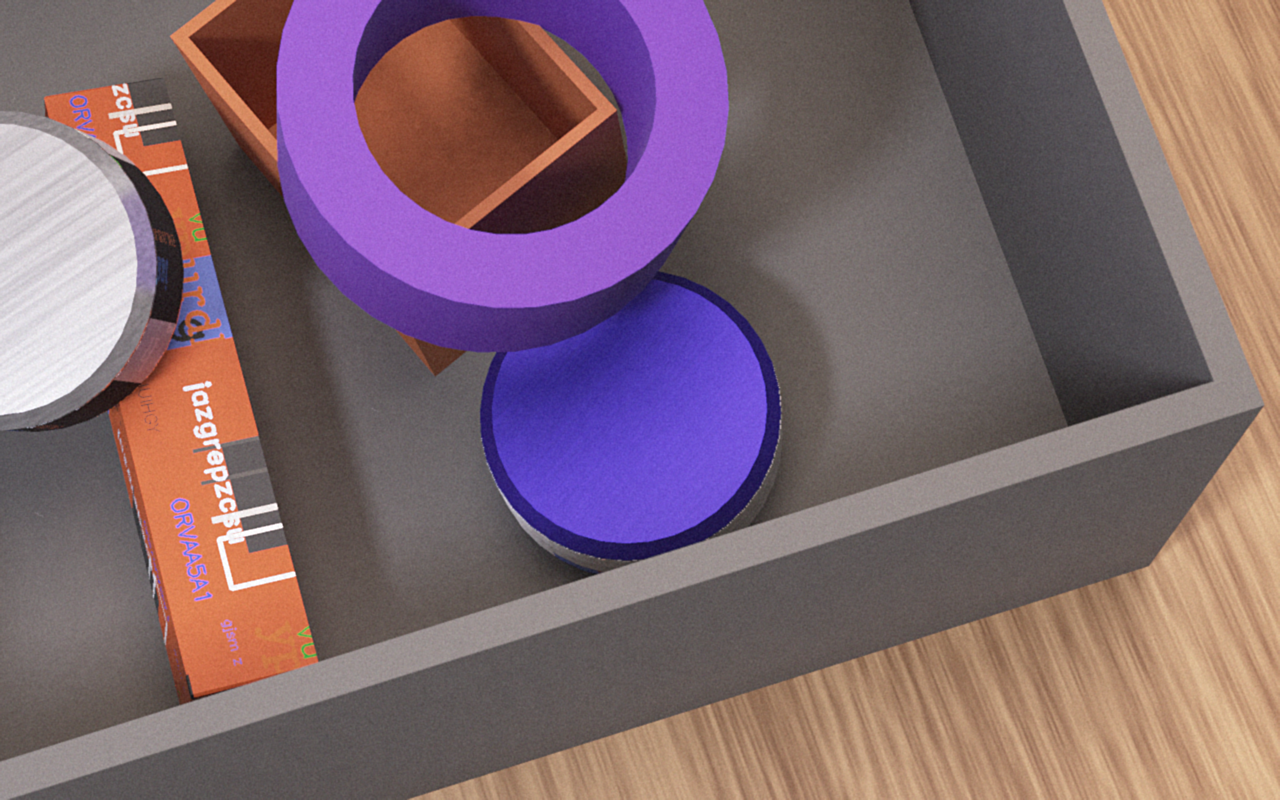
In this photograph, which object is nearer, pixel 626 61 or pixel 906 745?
pixel 626 61

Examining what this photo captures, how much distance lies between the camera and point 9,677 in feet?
2.17

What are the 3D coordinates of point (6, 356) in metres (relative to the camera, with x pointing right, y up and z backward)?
(-0.167, 0.011, -0.596)

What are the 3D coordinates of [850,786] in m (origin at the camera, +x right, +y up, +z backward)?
(0.059, -0.109, -0.638)

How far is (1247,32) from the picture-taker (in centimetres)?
69.1

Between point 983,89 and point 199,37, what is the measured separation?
0.716 feet

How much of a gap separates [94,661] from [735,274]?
22.0 centimetres

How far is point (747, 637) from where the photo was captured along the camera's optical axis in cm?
56.3

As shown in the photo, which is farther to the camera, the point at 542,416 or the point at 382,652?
the point at 542,416

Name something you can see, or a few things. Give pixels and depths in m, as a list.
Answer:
- box (197, 444): 0.627 m

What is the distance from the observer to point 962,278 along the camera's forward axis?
0.67m

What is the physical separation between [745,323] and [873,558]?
13.9 cm

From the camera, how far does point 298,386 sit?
0.68 m

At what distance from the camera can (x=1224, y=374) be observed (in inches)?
19.22

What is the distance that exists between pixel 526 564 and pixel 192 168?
165 mm

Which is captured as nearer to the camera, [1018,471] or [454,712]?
[1018,471]

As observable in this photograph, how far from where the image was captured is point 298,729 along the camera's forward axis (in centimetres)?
50.4

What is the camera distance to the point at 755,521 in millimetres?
657
